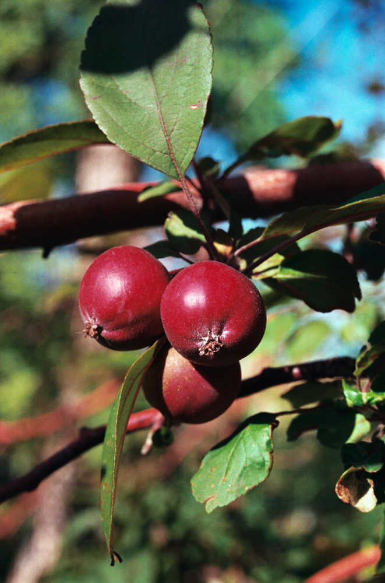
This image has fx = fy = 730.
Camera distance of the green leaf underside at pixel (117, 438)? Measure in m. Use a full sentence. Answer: In this image, the depth of the green leaf underside at pixel (117, 438) is roughly 0.227 metres.
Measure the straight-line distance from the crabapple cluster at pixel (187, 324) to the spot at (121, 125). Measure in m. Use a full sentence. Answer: A string stretched from the crabapple cluster at pixel (187, 324) to the spot at (121, 125) would measure 0.075 metres.
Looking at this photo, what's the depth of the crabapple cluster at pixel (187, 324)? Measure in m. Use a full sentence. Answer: The crabapple cluster at pixel (187, 324) appears at a camera distance of 0.222 metres.
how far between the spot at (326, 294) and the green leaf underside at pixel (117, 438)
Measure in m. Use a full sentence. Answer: The distance from the spot at (326, 294) to the green leaf underside at pixel (117, 438) is 0.095 metres.
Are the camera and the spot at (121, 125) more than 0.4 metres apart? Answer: no
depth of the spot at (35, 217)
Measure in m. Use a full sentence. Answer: The estimated depth of the spot at (35, 217) from the camera is 0.319 metres.
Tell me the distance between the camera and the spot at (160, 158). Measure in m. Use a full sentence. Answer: The spot at (160, 158) sits 0.248 metres from the camera.
